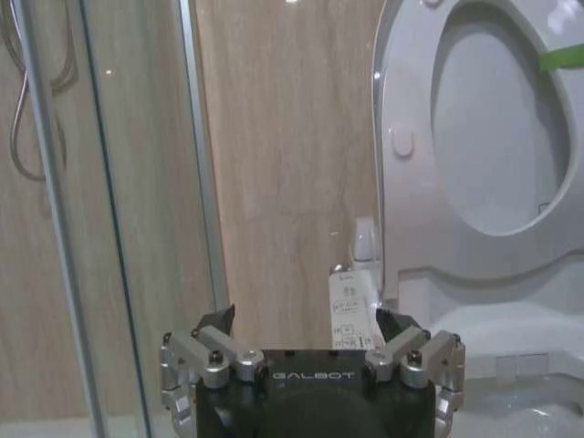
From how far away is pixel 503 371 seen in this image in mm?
464

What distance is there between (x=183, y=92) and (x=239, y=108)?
0.473ft

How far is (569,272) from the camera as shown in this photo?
468 mm

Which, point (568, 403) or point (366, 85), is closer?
point (568, 403)

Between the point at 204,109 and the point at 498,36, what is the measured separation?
663 millimetres

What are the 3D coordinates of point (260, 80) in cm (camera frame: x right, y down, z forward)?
(-9.0, -28.8, 80.0)

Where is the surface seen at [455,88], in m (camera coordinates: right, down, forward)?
(0.286, -0.178, 0.516)

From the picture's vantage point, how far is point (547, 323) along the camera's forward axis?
1.541 feet

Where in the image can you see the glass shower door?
[100,202]

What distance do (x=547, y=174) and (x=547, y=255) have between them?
11.1 centimetres

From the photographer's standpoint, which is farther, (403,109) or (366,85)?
(366,85)

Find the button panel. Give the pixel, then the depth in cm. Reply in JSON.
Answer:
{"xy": [349, 311], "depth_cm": 53.1}

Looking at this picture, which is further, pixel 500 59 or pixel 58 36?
pixel 58 36

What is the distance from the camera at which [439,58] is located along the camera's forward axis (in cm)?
51.6

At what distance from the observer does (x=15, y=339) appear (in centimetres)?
88.3

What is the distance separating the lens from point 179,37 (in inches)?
29.47

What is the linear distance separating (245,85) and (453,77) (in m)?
0.508

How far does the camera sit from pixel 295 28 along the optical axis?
78.2 cm

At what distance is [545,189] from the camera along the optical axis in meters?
0.497
